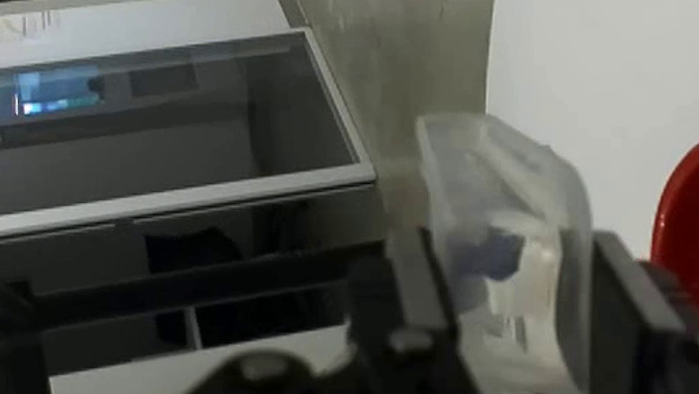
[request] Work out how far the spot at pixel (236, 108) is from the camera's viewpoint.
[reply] around 3.847m
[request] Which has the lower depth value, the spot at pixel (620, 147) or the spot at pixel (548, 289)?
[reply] the spot at pixel (548, 289)
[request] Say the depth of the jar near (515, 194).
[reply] around 0.171m
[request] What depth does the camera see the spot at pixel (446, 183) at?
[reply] around 0.174m
